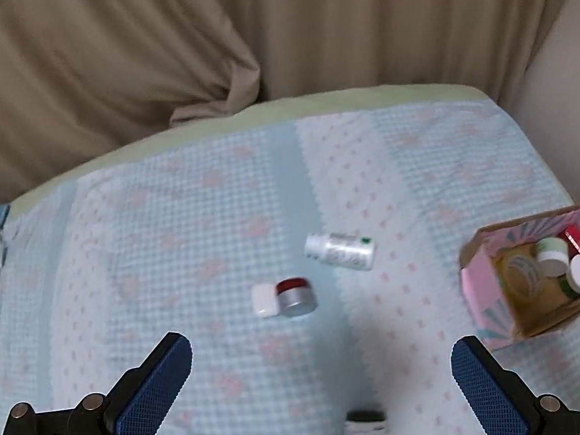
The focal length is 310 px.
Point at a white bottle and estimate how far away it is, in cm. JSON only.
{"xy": [340, 250], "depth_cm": 49.4}
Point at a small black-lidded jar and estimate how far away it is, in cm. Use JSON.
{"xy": [365, 425], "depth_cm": 35.6}
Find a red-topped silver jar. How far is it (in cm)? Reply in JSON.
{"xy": [295, 297], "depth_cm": 45.7}
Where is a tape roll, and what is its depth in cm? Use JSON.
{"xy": [521, 270], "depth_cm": 47.6}
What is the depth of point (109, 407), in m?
0.061
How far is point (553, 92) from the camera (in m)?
0.634
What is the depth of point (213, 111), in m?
0.731
